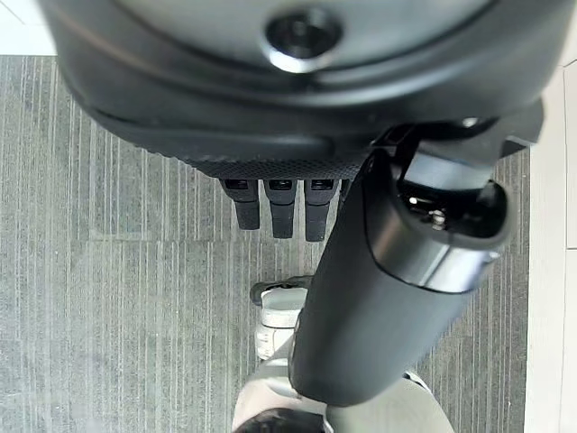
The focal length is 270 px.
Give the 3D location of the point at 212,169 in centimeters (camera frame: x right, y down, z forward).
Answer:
(-3.0, -1.9, 9.2)

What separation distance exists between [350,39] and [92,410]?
32.20 inches

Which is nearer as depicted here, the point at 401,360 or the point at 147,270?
the point at 401,360

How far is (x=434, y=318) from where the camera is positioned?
60 mm

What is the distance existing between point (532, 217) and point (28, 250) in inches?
44.91

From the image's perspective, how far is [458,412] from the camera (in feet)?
2.173

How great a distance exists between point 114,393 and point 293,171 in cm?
73.4

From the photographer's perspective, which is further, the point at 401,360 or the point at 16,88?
the point at 16,88

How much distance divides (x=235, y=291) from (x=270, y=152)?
57.8 centimetres

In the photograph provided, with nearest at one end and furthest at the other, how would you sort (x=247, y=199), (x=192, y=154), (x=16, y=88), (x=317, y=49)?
(x=317, y=49) < (x=192, y=154) < (x=247, y=199) < (x=16, y=88)

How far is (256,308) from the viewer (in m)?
0.608

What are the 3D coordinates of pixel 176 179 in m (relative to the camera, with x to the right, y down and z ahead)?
(-0.266, -0.102, 0.583)

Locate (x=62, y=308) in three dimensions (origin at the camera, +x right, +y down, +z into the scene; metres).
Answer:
(-0.495, 0.169, 0.568)

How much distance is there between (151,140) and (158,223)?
0.586 meters

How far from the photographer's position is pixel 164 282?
587mm

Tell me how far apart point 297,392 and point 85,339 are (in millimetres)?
676

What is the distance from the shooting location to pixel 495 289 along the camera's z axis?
2.221ft

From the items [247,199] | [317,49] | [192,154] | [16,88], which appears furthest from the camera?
[16,88]

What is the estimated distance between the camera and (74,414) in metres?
0.576

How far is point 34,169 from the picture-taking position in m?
0.556

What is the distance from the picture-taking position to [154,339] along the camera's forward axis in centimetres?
58.9

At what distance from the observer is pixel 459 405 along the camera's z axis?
663 mm

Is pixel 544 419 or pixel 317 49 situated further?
pixel 544 419
